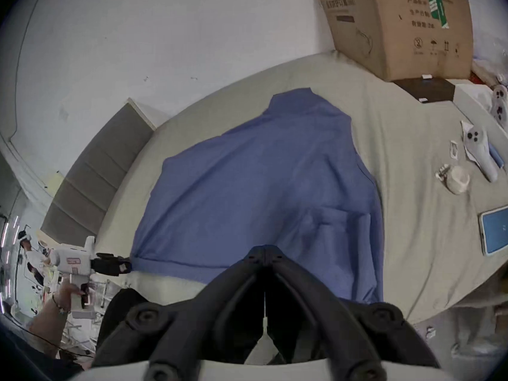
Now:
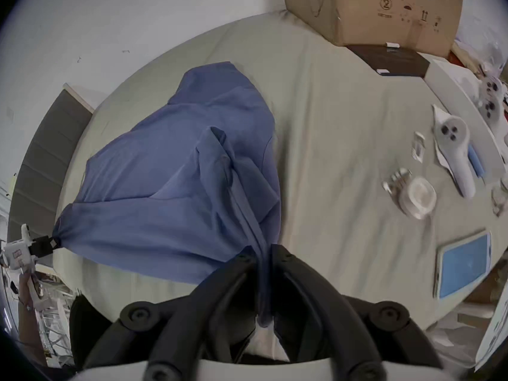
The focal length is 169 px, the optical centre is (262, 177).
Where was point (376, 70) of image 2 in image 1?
[418, 99]
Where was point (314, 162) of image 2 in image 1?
[391, 162]
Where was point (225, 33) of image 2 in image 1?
[289, 70]
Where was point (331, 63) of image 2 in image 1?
[386, 96]
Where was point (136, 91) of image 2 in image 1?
[211, 113]
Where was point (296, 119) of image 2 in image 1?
[373, 136]
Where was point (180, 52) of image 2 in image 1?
[249, 83]
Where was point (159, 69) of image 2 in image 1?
[231, 96]
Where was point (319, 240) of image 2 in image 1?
[403, 210]
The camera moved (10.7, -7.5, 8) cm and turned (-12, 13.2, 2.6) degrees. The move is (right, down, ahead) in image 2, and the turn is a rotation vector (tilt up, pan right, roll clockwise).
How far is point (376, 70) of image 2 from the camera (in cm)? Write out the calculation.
In image 1: (418, 99)
Lens distortion: too large to triangulate
Estimated depth ≈ 26.0 cm
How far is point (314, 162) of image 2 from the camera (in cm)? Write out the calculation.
In image 1: (391, 162)
Lens distortion: too large to triangulate
Estimated depth ≈ 20.9 cm
